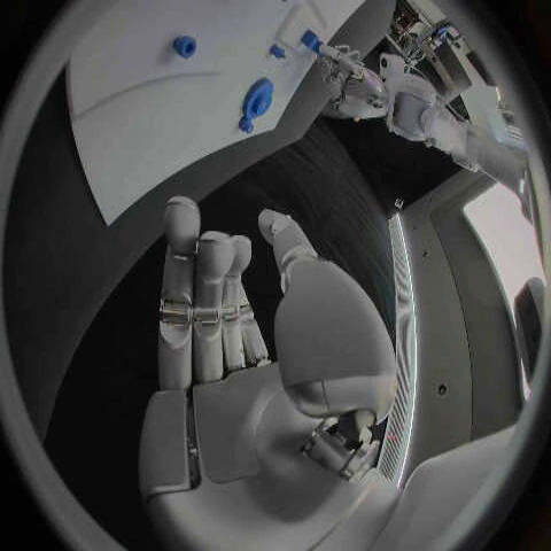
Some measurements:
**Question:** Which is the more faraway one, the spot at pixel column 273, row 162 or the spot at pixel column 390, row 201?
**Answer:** spot at pixel column 390, row 201

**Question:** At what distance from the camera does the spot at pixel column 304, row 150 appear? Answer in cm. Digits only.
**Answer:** 120.0

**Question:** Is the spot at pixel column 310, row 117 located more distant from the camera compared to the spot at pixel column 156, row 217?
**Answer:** yep

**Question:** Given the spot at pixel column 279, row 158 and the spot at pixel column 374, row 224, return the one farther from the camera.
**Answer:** spot at pixel column 374, row 224

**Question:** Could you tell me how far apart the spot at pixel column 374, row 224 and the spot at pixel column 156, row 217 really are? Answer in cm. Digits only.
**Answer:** 211.0

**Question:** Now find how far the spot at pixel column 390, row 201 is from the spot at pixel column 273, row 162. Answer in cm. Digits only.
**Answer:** 224.3

